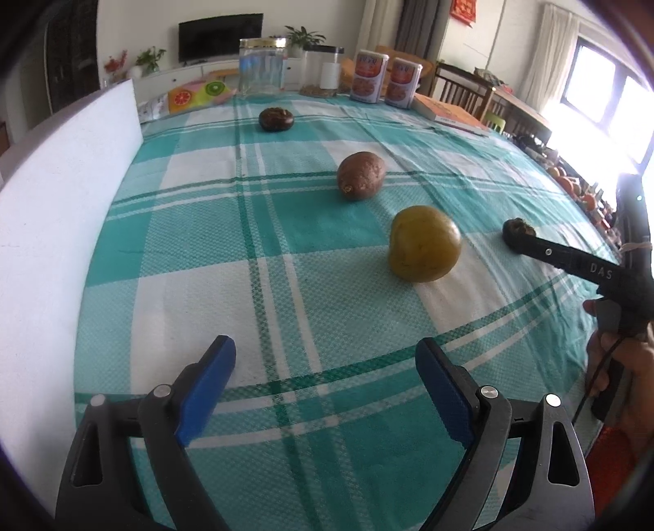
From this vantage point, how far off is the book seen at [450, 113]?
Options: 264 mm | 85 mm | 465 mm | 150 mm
465 mm
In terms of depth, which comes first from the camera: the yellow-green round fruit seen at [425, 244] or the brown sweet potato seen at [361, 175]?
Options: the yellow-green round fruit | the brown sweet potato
the yellow-green round fruit
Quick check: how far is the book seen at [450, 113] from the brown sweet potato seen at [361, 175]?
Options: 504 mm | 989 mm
504 mm
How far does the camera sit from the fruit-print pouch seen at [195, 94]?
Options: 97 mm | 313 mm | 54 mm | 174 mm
313 mm
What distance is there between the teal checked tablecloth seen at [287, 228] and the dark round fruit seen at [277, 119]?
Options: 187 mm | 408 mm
187 mm
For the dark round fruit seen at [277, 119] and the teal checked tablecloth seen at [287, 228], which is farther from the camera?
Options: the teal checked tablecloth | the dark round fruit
the dark round fruit
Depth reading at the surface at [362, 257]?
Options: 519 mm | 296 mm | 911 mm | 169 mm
169 mm
